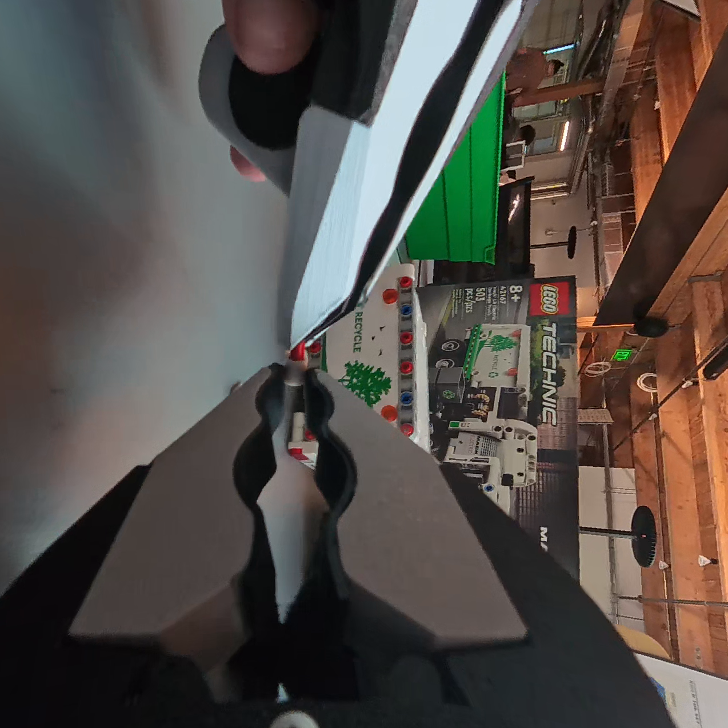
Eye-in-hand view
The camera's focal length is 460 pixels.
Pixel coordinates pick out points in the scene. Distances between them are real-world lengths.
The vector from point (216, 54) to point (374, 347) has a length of 14.6 centimeters.
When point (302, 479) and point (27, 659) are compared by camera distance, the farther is point (302, 479).
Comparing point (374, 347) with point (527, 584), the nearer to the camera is point (527, 584).
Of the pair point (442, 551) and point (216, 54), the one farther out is point (216, 54).
